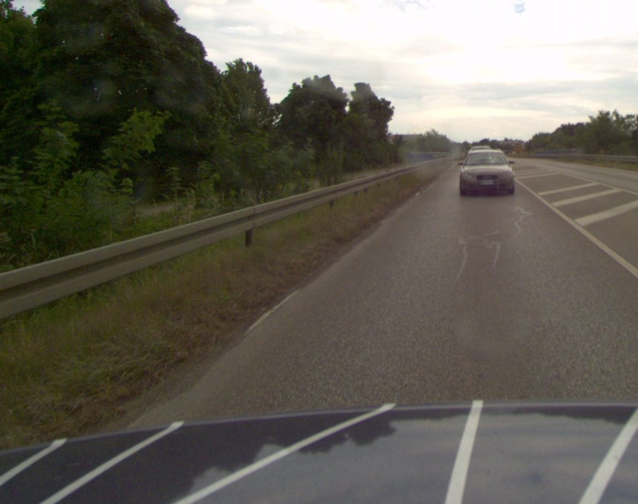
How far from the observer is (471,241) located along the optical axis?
857 cm

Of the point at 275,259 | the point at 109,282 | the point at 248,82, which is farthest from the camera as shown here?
the point at 248,82

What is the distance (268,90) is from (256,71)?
2.31m

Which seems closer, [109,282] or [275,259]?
[109,282]

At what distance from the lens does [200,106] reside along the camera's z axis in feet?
50.9

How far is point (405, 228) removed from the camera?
1032 centimetres

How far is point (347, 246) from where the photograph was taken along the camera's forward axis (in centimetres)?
871

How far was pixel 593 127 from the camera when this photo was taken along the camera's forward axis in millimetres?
42701

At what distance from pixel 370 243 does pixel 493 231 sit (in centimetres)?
232

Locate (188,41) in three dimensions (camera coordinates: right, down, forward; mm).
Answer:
(-3647, -6078, 15492)

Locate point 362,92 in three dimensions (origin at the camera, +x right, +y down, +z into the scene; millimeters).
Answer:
(3685, -13868, 43916)

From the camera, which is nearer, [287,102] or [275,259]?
[275,259]

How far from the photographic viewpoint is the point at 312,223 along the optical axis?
1018 centimetres

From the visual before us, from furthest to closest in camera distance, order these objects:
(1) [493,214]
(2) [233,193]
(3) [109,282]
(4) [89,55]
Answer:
(4) [89,55] > (2) [233,193] > (1) [493,214] > (3) [109,282]

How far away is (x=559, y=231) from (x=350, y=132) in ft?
103

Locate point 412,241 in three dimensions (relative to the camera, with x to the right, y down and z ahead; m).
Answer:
(1.69, -0.14, 9.08)

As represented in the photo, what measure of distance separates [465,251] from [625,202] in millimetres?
7061

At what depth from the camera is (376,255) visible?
8.09 meters

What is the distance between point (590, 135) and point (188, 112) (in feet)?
133

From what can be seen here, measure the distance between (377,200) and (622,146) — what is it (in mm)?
34978

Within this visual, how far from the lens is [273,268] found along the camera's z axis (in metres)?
6.90

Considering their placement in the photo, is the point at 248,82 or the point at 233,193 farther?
the point at 248,82

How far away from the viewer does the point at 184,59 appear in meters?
14.8
